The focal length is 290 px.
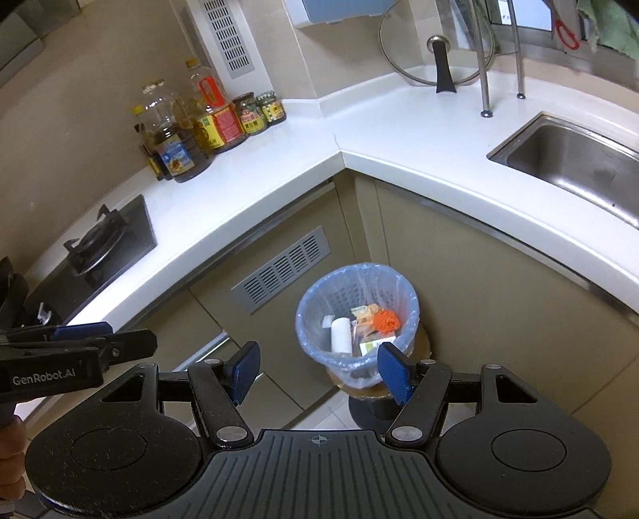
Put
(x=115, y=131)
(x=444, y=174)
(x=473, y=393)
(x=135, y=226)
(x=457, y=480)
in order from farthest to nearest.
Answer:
(x=115, y=131) > (x=135, y=226) > (x=444, y=174) > (x=473, y=393) > (x=457, y=480)

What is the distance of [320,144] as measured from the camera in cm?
58.0

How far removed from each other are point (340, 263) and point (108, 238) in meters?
0.567

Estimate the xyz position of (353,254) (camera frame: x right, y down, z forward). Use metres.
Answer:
(0.091, -0.055, 0.720)

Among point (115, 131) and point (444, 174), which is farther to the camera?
point (115, 131)

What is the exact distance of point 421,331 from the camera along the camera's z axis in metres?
0.715

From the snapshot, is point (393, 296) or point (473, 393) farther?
point (393, 296)

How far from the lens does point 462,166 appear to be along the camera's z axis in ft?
1.282

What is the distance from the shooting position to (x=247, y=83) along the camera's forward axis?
2.444 feet

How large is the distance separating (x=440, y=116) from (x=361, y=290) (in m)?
0.438

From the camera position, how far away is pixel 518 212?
0.296 metres

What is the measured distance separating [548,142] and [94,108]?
124.5 centimetres

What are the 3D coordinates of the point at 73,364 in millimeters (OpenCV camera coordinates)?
(-119, 43, 107)

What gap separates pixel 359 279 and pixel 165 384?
1.956 feet

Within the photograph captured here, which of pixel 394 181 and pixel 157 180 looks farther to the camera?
pixel 157 180

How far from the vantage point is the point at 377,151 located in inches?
19.20

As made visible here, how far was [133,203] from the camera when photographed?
2.429 feet

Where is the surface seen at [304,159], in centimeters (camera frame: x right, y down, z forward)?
(-2.2, -23.1, 55.3)

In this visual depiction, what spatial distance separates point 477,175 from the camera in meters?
0.366

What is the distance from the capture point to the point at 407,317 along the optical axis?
0.586 meters

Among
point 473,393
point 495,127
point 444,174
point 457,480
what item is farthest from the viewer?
point 495,127

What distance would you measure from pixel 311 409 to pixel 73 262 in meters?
0.915

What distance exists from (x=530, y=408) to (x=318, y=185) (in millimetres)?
547
